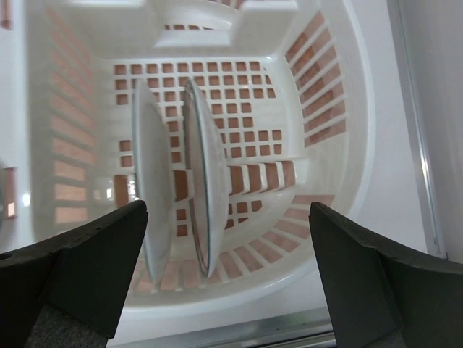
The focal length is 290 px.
To grasp the dish rack at (268, 61), the jaws have to slide right.
The along-axis distance from the fingertips to the dish rack at (268, 61) works out to 327mm.
